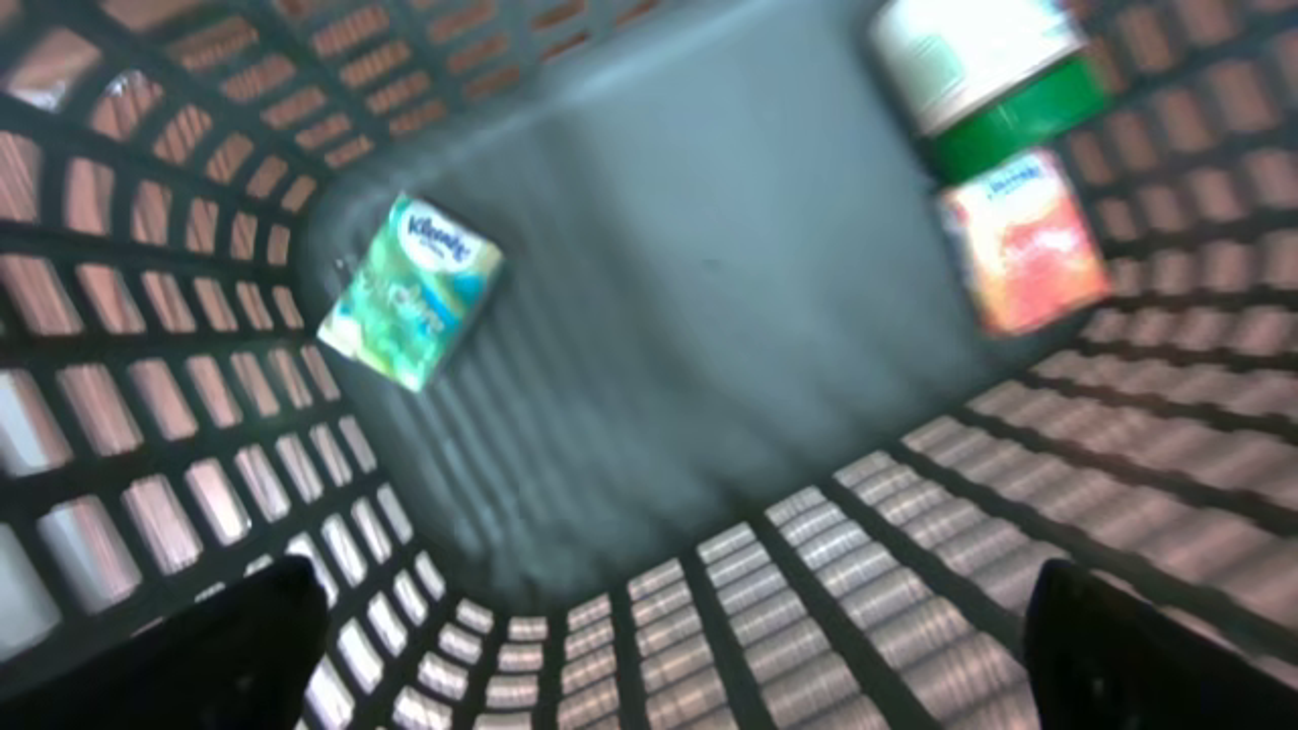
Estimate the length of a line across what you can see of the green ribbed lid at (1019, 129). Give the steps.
Real span ≈ 2.3 cm
Opposite edges: (1002, 100), (1029, 147)
Span in pixels = √((1029 - 1002)² + (147 - 100)²) = 54 px
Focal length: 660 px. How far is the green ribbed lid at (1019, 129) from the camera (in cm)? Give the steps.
Depth = focal length · real span / span in pixels = 660 · 2.3 / 54 = 28.1 cm
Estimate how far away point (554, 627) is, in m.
0.301
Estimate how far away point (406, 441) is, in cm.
31.7
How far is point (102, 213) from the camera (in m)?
0.199
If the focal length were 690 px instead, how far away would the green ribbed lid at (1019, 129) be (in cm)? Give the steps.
Depth = focal length · real span / span in pixels = 690 · 2.3 / 54 = 29.4 cm
